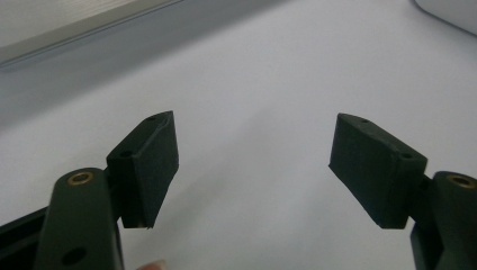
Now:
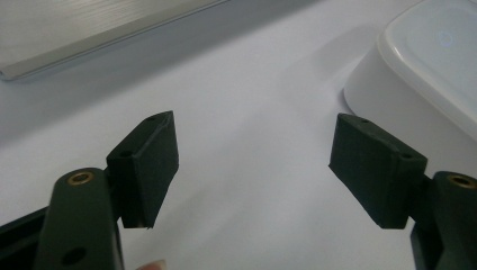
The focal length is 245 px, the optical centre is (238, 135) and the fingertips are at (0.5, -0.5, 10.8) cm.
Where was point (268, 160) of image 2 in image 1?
[271, 157]
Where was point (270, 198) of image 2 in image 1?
[272, 196]
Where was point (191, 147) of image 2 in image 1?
[192, 145]
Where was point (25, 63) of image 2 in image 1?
[7, 50]
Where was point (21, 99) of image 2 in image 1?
[5, 88]
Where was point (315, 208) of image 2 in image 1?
[318, 206]
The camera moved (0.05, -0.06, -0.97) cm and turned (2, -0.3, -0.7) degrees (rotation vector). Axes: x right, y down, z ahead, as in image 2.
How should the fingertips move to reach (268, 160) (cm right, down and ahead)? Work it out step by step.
Same point in image 1: (271, 157)
Lens distortion: small
Without the rotation = (271, 157) rotated by (-2, 0.3, 0.7) degrees = (272, 166)
Parallax in y = 166 - 160 = 6 px, too small to triangulate
Depth ~ 17.0 cm
Right of the camera = (x - centre x) * depth / focal length = (268 - 238) * 17.0 / 245 = 2.1 cm
Down from the camera = (y - centre y) * depth / focal length = (160 - 135) * 17.0 / 245 = 1.7 cm
From the fingertips = (right, down, depth) - fingertips = (2.1, 1.7, 17.0) - (0.5, -0.5, 10.8) = (1.6, 2.2, 6.2) cm
Between the fingers? no
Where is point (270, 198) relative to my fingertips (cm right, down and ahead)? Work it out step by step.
Same point in image 1: (272, 196)
Lens distortion: small
Without the rotation = (272, 196) rotated by (-2, 0.3, 0.7) degrees = (273, 206)
Parallax in y = 206 - 198 = 8 px, too small to triangulate
Depth ~ 15.8 cm
Right of the camera = (x - centre x) * depth / focal length = (270 - 238) * 15.8 / 245 = 2.1 cm
Down from the camera = (y - centre y) * depth / focal length = (198 - 135) * 15.8 / 245 = 4.1 cm
From the fingertips = (right, down, depth) - fingertips = (2.1, 4.1, 15.8) - (0.5, -0.5, 10.8) = (1.6, 4.6, 5.0) cm
Between the fingers? no
